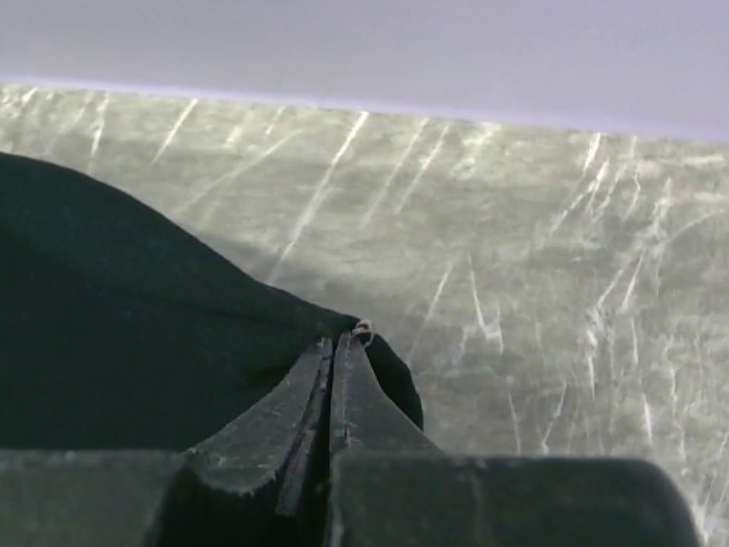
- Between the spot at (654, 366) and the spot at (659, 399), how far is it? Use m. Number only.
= 0.018
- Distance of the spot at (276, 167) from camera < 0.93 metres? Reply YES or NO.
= YES
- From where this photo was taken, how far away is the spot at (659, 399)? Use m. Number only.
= 0.338
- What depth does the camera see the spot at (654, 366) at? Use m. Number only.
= 0.344
